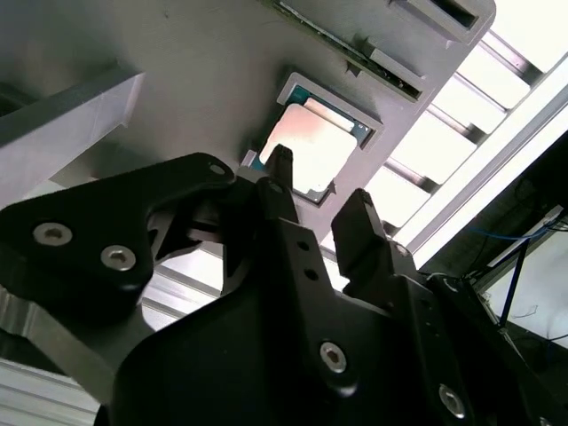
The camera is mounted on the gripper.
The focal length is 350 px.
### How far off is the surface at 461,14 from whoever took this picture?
6 in

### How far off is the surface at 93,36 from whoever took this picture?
7 in

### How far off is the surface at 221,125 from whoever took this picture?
8 in

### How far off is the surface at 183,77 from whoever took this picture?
7 in

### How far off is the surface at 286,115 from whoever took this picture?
7 in

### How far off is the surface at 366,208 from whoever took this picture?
6 in

